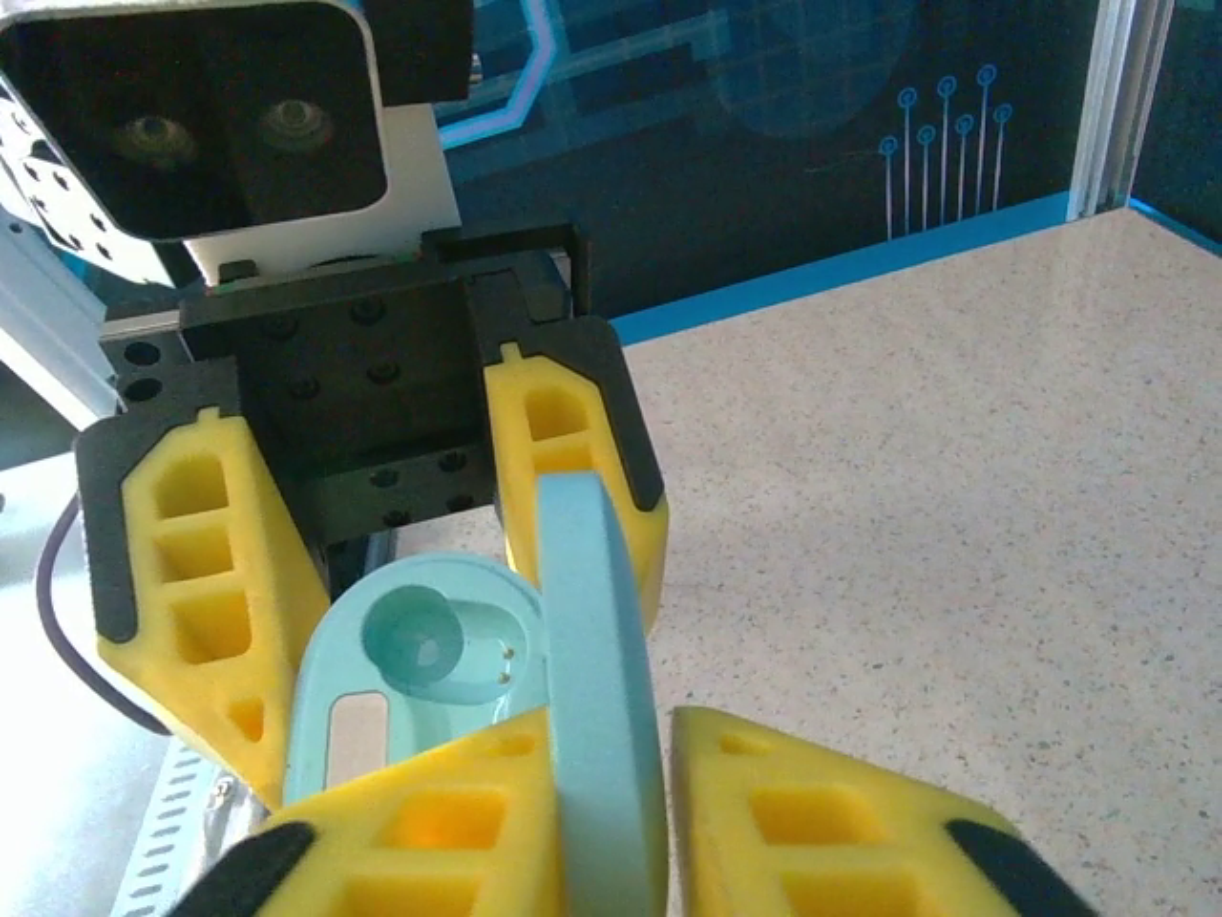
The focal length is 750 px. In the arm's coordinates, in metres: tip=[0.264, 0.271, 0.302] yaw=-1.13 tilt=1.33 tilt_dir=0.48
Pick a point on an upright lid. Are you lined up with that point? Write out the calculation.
Upright lid: pixel (596, 652)
Where the gripper would land if lowered straight down: (624, 743)
Offset right in the image ≈ 0.002 m
Offset up in the image ≈ -0.002 m
Image right, in the arm's axes = (cos(yaw), sin(yaw)) = (cos(-1.13), sin(-1.13)) = (0.427, -0.904)
Image up, in the arm's axes = (-sin(yaw), cos(yaw)) = (0.904, 0.427)
Move = offset right × image right + offset up × image up = 0.002 × (0.427, -0.904) + (-0.002) × (0.904, 0.427) = (-0.001, -0.003) m
New position = tip + move = (0.264, 0.271) + (-0.001, -0.003) = (0.263, 0.268) m
Distance to move = √((-0.001)² + (-0.003)²) = 0.003 m
Lined up (within 0.02 m)? 0.003 < 0.02, so yes
